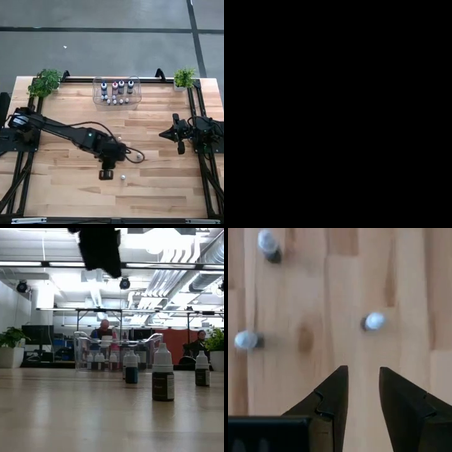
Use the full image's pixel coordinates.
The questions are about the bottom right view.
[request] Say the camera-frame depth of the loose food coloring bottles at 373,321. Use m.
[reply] 0.207 m
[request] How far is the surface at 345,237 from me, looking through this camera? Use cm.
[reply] 24.5 cm
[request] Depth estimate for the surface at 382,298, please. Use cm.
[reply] 24.9 cm
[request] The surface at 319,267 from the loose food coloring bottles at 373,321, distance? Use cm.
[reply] 9.5 cm
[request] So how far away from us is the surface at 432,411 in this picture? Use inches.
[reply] 2.4 in
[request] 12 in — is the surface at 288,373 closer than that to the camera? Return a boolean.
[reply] true
